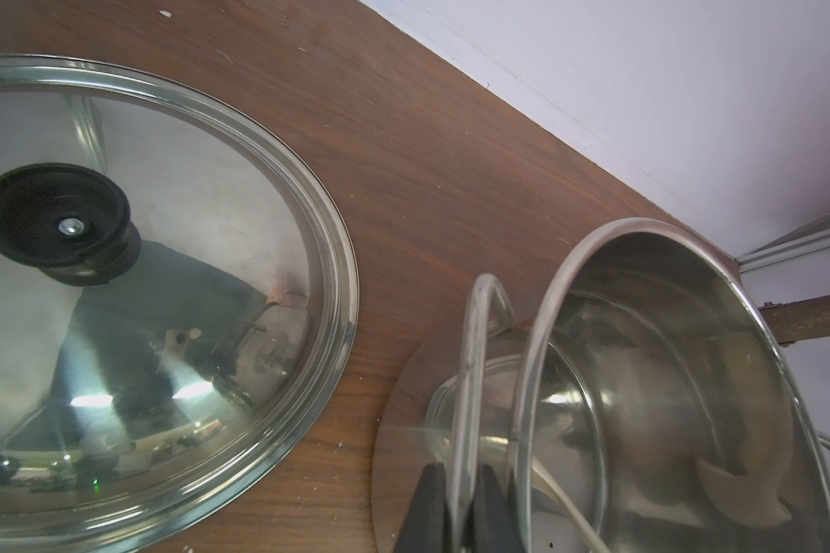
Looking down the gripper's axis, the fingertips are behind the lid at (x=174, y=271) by 9.1 cm.
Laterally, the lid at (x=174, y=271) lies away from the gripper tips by 14.7 cm to the left.
